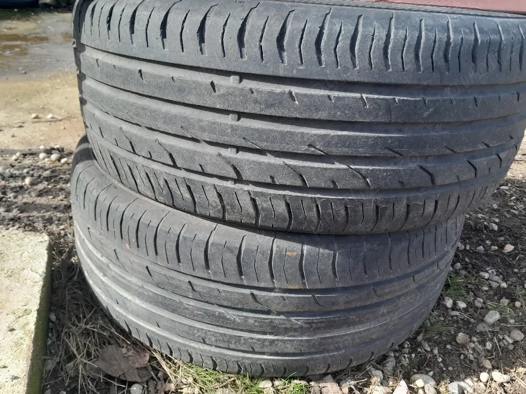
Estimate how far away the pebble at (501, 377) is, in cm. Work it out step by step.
Edge pixels: (491, 373), (509, 381)
True span ~ 2.7 cm
Apparent span = sqrt((509 - 491)**2 + (381 - 373)**2) = 20 px
Focal length ~ 410 px
Distance = focal length * true span / apparent span = 410 * 2.7 / 20 = 55.4 cm
